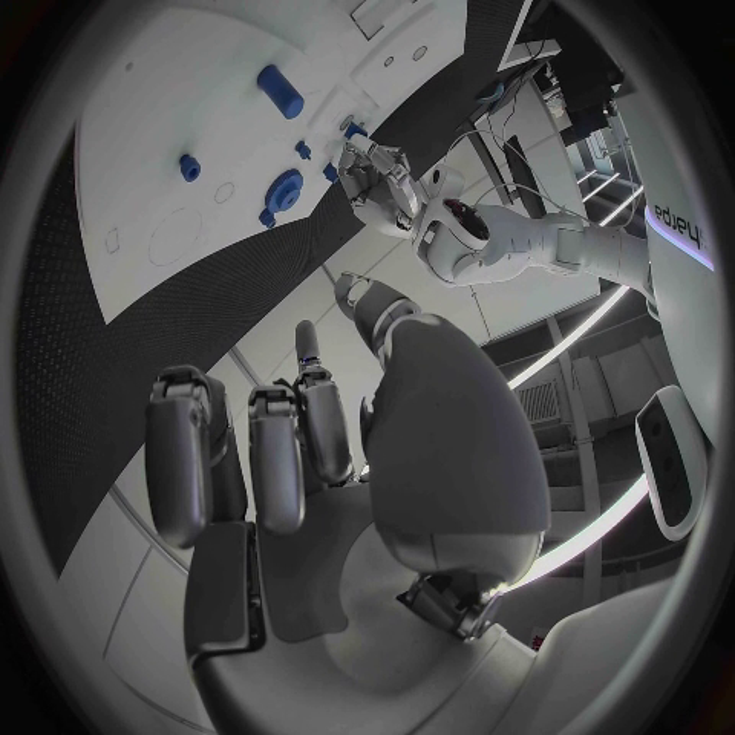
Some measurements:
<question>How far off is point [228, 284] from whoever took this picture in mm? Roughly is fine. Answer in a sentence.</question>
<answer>The camera depth at point [228, 284] is 357 millimetres.</answer>
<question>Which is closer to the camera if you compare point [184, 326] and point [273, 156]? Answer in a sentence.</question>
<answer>Between point [184, 326] and point [273, 156], the lens is nearest to point [273, 156].</answer>
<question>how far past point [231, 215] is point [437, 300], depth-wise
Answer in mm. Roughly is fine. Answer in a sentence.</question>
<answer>In this image, point [437, 300] is behind point [231, 215] by roughly 1348 millimetres.</answer>
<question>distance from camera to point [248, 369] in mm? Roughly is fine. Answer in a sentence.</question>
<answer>The range from the camera to point [248, 369] is 1236 millimetres.</answer>
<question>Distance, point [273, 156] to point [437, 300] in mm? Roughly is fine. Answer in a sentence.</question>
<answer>The straight-line distance between point [273, 156] and point [437, 300] is 1560 millimetres.</answer>
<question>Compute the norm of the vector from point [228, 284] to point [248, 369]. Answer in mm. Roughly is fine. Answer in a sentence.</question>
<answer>Between point [228, 284] and point [248, 369], the distance is 1005 millimetres.</answer>
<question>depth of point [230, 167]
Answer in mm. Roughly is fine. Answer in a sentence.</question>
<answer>From the look of it, point [230, 167] is 140 millimetres from the camera.</answer>
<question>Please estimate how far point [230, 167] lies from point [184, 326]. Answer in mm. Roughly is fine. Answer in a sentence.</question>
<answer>Point [230, 167] and point [184, 326] are 280 millimetres apart.</answer>
